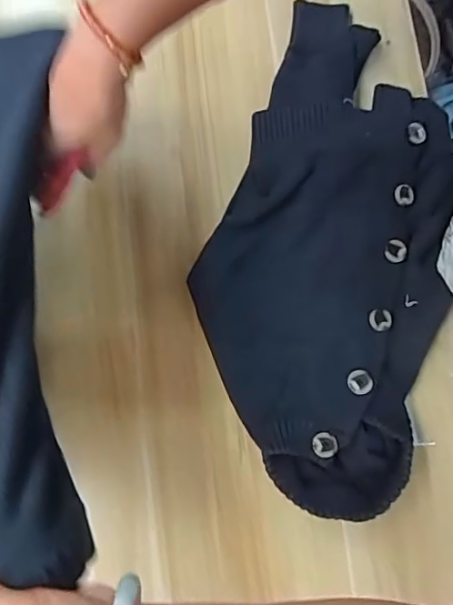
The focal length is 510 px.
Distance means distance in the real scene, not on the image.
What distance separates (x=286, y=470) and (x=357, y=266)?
9.69 inches

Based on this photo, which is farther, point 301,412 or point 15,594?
point 301,412

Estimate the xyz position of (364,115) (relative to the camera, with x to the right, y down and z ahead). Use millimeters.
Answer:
(177, -241, 667)

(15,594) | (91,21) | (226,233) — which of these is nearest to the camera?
(15,594)

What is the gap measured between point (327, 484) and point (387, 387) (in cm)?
12.6

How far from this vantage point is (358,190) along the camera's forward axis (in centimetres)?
62.6

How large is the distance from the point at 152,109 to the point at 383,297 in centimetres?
36.9

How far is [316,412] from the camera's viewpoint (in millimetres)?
563

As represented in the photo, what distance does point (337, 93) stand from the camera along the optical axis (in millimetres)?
670

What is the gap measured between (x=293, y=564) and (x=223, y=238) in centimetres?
37.9

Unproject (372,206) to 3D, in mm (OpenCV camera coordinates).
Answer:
(175, -116, 622)

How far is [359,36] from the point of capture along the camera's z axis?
2.268ft

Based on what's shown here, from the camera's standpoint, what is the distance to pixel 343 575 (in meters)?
0.564

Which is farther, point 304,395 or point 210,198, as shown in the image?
point 210,198

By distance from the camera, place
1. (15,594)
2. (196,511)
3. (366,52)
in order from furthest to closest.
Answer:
(366,52) > (196,511) > (15,594)

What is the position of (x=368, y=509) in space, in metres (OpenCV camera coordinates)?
(0.148, 0.216, 0.534)

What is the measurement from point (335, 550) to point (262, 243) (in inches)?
14.21

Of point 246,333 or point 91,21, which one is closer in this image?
point 91,21

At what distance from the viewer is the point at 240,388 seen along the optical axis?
1.846 feet

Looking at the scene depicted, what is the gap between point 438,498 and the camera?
1.957ft

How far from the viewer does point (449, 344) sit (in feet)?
2.054

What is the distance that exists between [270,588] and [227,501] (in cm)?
9.9

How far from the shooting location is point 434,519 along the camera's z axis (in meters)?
0.583
